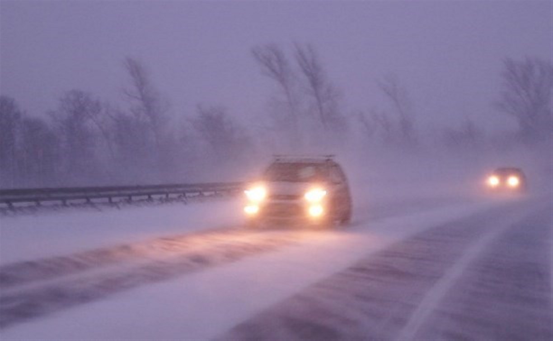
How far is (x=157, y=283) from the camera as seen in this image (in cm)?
1273

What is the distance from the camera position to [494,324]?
1009 centimetres

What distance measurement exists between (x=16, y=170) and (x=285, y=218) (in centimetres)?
2426

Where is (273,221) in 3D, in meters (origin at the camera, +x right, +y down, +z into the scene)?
(-0.08, 1.28, 22.45)

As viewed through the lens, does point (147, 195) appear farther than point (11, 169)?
No

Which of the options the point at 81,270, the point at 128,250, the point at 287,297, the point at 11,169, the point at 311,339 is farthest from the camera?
the point at 11,169

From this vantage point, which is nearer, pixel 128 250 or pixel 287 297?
pixel 287 297

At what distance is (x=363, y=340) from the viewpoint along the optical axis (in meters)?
9.06

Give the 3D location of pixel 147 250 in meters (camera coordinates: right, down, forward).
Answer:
(-2.44, 1.52, 17.11)

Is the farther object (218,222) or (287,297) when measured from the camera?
(218,222)

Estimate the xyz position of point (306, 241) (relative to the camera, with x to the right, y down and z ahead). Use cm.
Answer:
(65, 153, 1923)

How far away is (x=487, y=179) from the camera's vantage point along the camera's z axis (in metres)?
59.5

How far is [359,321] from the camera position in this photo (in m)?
10.1

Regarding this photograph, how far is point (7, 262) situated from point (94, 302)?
4.61 m

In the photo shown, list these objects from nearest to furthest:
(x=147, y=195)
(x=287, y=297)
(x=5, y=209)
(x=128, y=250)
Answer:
(x=287, y=297), (x=128, y=250), (x=5, y=209), (x=147, y=195)

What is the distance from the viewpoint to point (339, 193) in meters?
23.7

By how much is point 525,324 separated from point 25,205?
22.2 meters

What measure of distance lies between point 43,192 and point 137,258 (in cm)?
1436

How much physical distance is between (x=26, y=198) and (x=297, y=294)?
1804 centimetres

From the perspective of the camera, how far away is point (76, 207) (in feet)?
96.5

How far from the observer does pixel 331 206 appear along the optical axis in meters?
22.8

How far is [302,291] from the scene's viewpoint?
12.1 metres

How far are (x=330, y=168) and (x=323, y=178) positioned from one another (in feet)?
3.21
